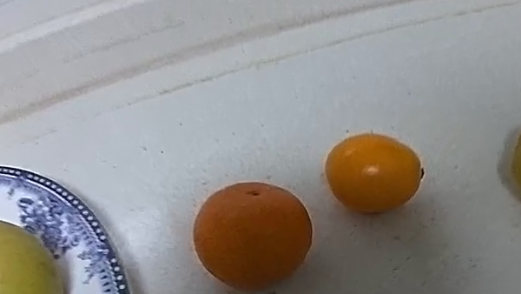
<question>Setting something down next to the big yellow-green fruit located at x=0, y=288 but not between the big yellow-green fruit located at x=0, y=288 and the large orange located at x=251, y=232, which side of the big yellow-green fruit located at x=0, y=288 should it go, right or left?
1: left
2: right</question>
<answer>1</answer>
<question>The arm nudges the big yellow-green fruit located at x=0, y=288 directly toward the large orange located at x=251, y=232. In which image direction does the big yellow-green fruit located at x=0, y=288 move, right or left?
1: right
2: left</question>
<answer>1</answer>
